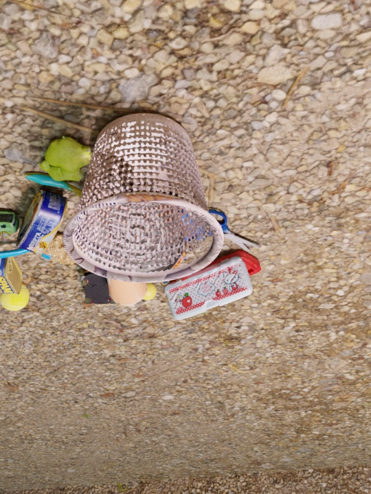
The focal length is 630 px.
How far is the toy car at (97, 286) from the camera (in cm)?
134.6
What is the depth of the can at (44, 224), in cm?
112.3
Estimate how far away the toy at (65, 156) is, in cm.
100.6
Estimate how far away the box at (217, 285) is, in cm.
128.7
